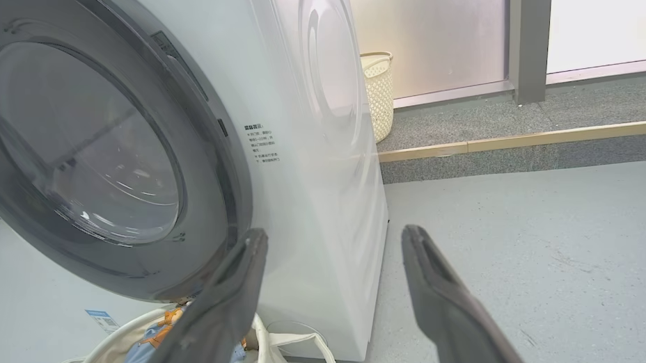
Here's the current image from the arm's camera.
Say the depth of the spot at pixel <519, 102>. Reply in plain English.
In this image, the depth of the spot at pixel <519, 102> is roughly 1.143 meters.
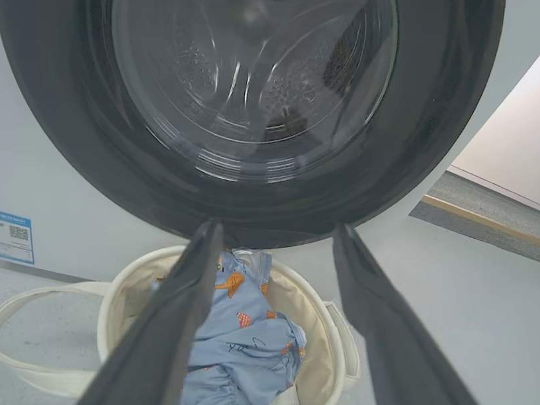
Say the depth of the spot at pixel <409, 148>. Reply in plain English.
In this image, the depth of the spot at pixel <409, 148> is roughly 0.381 meters.
